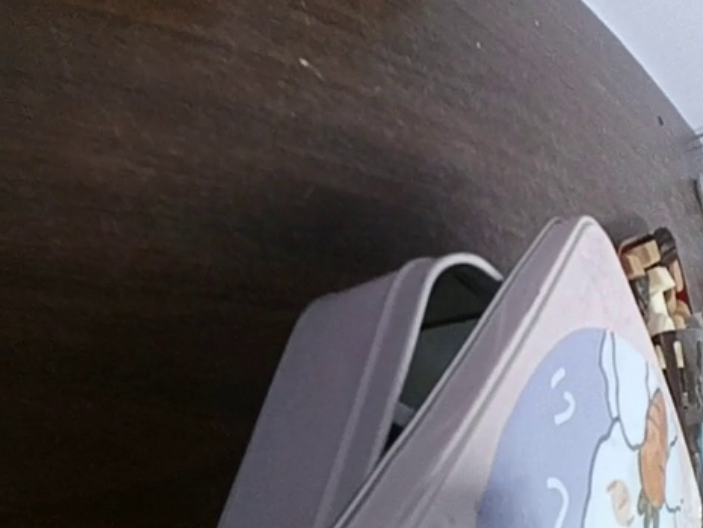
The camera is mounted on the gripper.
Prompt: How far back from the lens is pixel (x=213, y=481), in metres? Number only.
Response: 0.127

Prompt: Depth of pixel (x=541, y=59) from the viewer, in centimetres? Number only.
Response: 34.4

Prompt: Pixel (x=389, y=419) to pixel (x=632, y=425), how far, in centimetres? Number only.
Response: 10.0

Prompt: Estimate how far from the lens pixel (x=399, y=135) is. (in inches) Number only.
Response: 8.4

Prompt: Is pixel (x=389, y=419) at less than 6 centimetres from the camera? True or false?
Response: false

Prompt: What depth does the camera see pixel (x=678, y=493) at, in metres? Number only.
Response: 0.163

